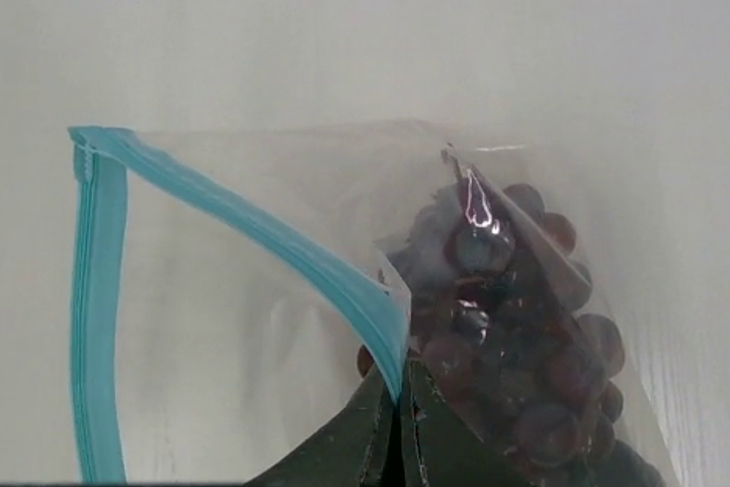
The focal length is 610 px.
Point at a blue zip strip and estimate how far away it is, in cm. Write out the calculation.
Location: (87, 297)
Opposite edges: (72, 313), (115, 313)
Apparent size = 115 - 72 = 43 px
Physical size ≈ 2.1 cm
Depth = focal length · physical size / apparent size = 610 · 2.1 / 43 = 29.8 cm
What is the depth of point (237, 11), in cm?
31.1
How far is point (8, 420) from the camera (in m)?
0.287
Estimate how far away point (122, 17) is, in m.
0.317
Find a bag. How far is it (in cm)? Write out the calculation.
Location: (212, 360)
Opposite edges: (73, 311), (605, 308)
Apparent size = √((605 - 73)² + (311 - 308)²) = 532 px
Physical size ≈ 24.8 cm
Depth = focal length · physical size / apparent size = 610 · 24.8 / 532 = 28.4 cm
